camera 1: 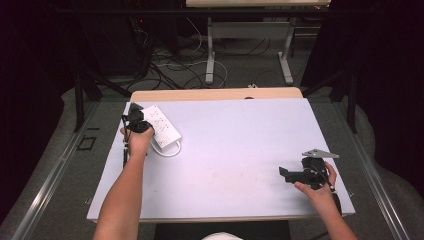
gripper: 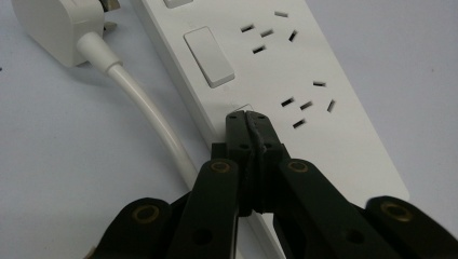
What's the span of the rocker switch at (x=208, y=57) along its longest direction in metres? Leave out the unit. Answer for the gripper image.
0.030

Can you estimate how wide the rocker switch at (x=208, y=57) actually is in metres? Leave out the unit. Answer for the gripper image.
0.013

